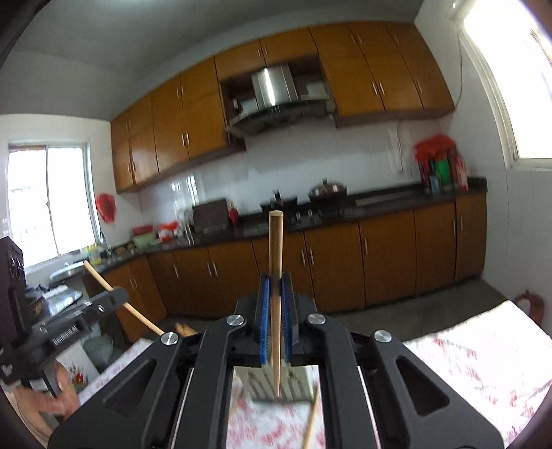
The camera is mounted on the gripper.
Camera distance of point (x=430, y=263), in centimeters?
127.0

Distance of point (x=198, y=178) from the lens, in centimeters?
219.8

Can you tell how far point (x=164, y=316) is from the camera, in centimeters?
186.5

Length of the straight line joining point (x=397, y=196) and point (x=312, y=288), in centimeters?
110.6

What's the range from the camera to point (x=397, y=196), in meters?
1.680

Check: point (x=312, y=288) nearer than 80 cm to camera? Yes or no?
No.

